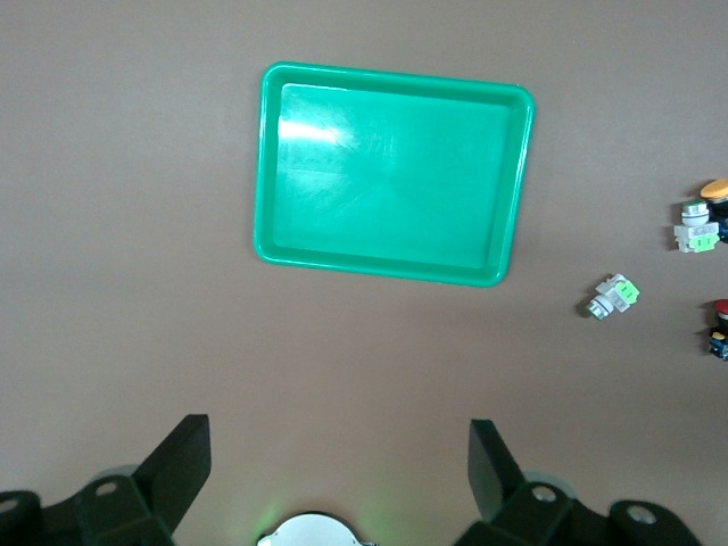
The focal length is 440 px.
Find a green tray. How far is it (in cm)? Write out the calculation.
Location: (391, 171)
Edges: (257, 162), (519, 188)
Apparent size = √((519 - 257)² + (188 - 162)²) = 263 px
Actual size ≈ 33.6 cm
Distance from the camera = focal length × actual size / apparent size = 440 × 33.6 / 263 = 56.2 cm
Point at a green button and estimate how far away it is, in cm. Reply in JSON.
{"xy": [610, 298], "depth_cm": 58.3}
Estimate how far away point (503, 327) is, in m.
0.625
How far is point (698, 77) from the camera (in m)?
0.539
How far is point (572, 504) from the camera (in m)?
0.104
